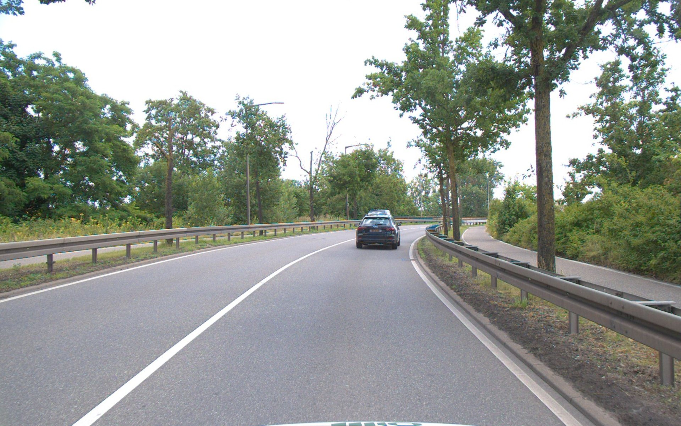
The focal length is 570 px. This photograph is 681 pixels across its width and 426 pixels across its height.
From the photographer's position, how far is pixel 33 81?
37628mm

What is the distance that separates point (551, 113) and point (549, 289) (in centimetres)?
386

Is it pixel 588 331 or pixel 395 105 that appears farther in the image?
pixel 395 105

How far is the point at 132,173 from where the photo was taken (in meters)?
38.5

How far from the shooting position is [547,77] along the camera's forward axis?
31.4 ft

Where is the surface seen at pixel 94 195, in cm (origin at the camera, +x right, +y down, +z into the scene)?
(-1596, -85, 3636)

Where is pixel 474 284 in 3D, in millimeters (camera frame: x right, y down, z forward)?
(2509, 1389, 11201)

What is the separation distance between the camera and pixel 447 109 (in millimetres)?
21362

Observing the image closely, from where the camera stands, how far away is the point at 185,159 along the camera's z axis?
5736cm

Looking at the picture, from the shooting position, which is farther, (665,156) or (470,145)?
(470,145)

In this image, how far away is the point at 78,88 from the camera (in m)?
37.3

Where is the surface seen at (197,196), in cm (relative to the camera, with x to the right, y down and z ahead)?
(-1101, -92, 4237)

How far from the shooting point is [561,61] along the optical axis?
945cm

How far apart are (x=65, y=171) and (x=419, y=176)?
24.0 metres

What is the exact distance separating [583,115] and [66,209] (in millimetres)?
28580

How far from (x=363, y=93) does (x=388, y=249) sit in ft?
20.9

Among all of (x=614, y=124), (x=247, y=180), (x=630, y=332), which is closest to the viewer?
(x=630, y=332)

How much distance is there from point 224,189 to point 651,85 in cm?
3374

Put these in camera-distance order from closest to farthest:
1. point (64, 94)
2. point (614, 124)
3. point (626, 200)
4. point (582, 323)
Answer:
point (582, 323), point (626, 200), point (614, 124), point (64, 94)

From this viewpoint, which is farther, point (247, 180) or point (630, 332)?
point (247, 180)

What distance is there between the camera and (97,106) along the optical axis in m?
35.3

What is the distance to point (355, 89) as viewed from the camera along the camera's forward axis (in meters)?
22.8

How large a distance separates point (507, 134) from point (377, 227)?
248 inches
